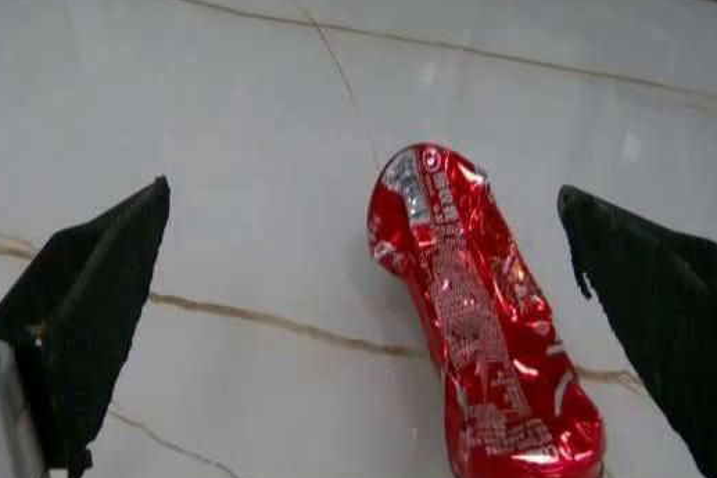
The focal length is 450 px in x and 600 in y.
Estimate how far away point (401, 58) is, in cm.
37.7
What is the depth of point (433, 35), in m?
0.407
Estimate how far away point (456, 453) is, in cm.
14.8
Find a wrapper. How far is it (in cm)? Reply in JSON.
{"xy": [523, 427], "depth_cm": 14.2}
